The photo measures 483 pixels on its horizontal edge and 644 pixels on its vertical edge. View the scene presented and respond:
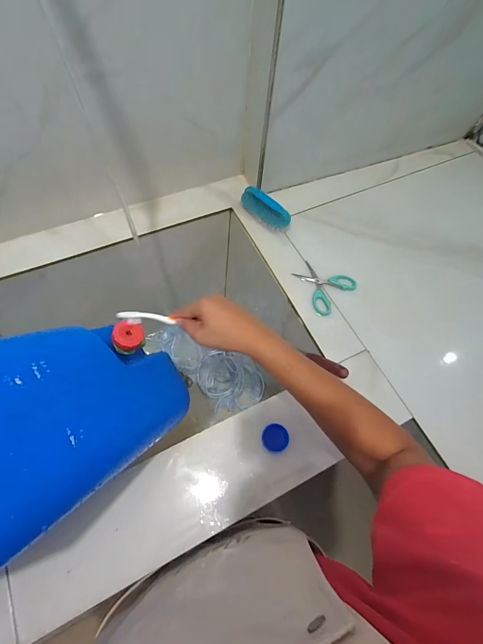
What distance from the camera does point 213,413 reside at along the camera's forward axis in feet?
2.796

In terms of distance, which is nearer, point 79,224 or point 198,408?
point 79,224

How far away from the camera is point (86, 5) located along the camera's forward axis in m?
0.390

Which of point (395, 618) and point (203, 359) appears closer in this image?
point (395, 618)

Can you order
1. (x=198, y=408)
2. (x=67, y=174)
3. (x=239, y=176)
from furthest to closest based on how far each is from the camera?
(x=198, y=408) → (x=239, y=176) → (x=67, y=174)

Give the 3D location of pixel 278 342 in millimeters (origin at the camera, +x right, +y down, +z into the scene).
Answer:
(43, 25, 360)

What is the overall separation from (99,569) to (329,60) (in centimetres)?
81.4

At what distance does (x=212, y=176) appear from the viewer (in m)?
0.679

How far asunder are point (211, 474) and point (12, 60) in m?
0.632

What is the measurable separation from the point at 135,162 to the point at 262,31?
0.986 feet

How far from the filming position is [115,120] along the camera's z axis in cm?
51.2

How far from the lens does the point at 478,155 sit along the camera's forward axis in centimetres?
75.9

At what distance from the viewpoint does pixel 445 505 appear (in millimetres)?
227

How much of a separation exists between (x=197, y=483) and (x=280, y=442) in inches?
5.29

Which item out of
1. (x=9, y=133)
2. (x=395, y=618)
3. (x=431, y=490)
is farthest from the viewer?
(x=9, y=133)

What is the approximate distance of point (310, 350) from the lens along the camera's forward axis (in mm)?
552

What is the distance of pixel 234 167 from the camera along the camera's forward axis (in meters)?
0.676

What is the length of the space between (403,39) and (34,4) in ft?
1.825

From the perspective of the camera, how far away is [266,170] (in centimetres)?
63.2

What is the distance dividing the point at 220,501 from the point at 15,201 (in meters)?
0.610

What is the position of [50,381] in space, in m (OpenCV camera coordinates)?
(-0.170, 0.053, 0.271)

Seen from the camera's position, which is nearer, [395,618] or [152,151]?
[395,618]

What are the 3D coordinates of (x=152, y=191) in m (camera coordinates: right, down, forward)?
(-0.188, -0.277, 0.645)
